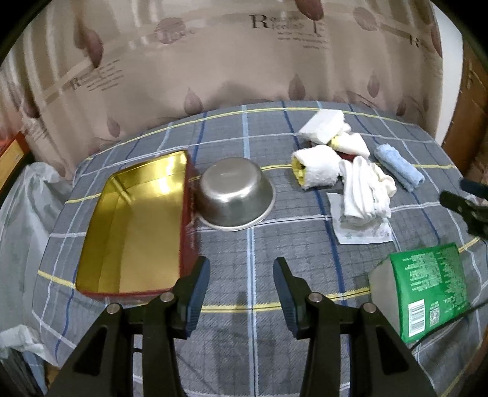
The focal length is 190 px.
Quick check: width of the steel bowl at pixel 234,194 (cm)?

10.7

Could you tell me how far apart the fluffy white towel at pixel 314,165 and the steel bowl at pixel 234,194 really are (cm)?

11.9

